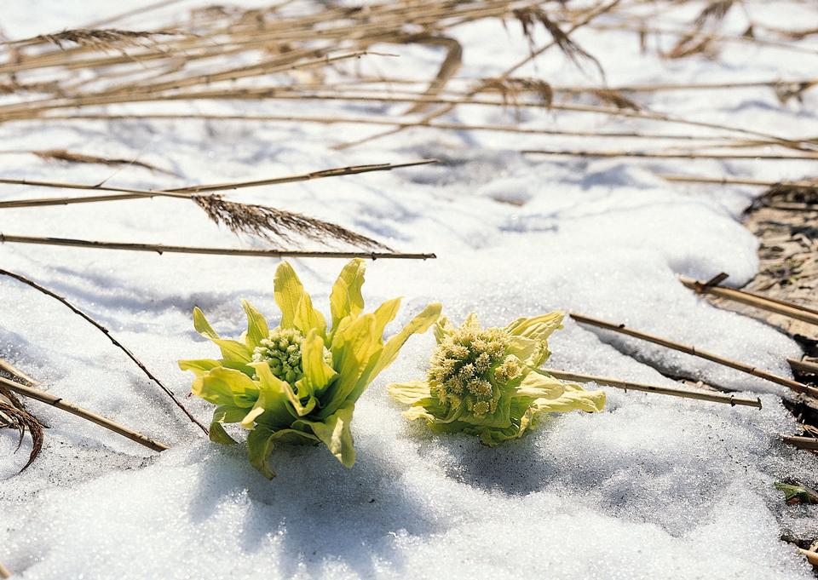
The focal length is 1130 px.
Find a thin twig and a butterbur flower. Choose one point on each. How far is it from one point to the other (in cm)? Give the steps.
Thin twig: at (655, 389), depth ~ 54.7 cm
Butterbur flower: at (299, 367), depth ~ 49.7 cm
Offset in the image plane ~ 16.8 cm
Depth offset = 54.7 - 49.7 = 5.0 cm
Total distance = sqrt(offset in the image plane**2 + depth offset**2) = sqrt(16.8**2 + 5.0**2) = 17.5 cm
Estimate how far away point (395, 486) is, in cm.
50.2
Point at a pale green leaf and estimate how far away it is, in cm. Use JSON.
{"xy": [348, 292], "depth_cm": 52.4}
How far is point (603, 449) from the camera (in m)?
0.527
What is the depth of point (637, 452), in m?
0.527
